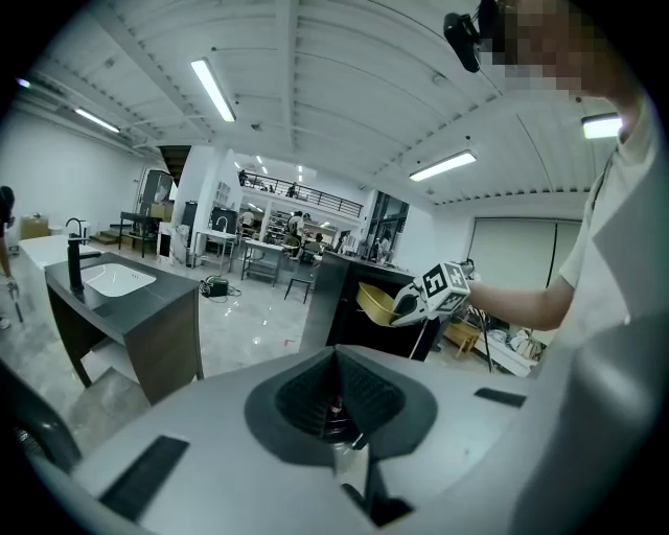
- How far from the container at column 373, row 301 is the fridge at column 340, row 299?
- Approximately 0.3 feet
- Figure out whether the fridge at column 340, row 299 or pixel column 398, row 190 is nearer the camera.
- The fridge at column 340, row 299
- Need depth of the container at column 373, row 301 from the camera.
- Approximately 1.3 feet
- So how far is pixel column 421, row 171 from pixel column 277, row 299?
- Approximately 10.3 feet
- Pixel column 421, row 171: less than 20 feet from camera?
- Yep
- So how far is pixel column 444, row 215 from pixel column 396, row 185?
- Approximately 4.7 feet
